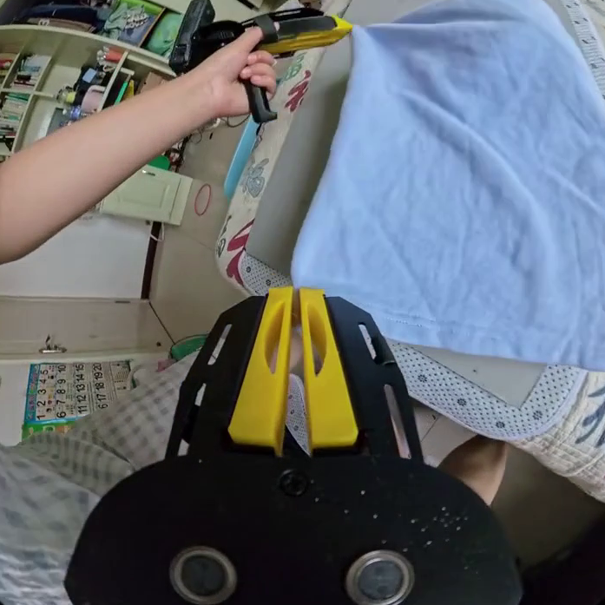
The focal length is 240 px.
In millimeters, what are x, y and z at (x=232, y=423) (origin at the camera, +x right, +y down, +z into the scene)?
(-20, 34, 63)

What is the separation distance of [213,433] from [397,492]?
0.049 m

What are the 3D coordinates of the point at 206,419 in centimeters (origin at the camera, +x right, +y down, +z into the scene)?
(-2.7, 3.3, 6.2)

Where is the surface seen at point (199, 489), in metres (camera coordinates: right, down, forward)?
(-0.023, 0.042, 0.043)

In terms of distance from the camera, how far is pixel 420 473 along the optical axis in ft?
0.149

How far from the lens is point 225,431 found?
61 mm

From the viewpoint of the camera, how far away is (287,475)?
47mm

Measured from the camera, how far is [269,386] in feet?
0.239

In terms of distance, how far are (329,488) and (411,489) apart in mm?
19

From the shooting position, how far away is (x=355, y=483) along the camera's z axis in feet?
0.149

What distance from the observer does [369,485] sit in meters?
0.045

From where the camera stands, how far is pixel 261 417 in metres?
0.065

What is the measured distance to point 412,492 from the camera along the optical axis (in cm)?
4.2

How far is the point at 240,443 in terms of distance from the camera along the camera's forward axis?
59mm
